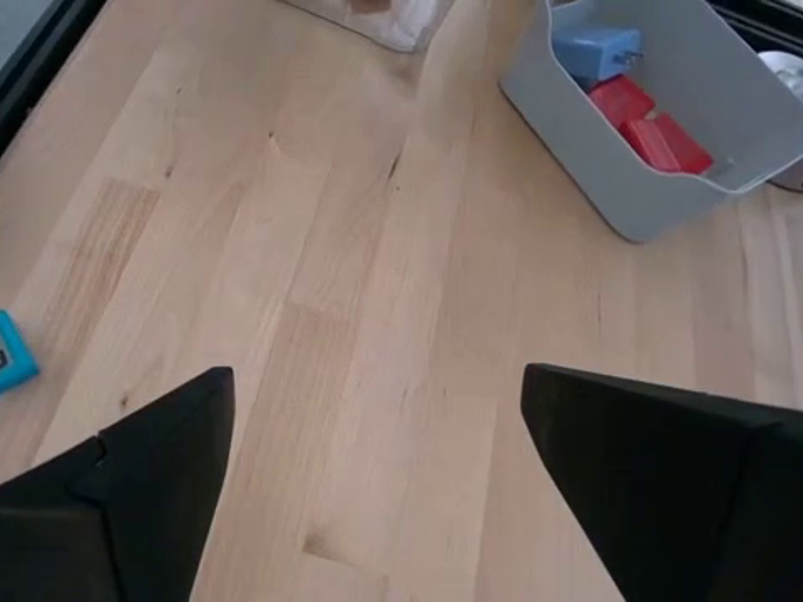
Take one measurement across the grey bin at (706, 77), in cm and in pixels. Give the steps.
True span ≈ 15.5 cm
Edge pixels: (562, 163), (730, 31)
Apparent span = sqrt((730 - 562)^2 + (163 - 31)^2) = 214 px
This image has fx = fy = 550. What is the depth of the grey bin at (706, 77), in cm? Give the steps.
Distance from the camera = focal length * true span / apparent span = 550 * 15.5 / 214 = 39.8 cm
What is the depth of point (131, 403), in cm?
28.6
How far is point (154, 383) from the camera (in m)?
0.292
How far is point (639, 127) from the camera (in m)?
0.388
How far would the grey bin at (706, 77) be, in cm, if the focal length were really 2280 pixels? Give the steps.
Distance from the camera = focal length * true span / apparent span = 2280 * 15.5 / 214 = 165.1 cm
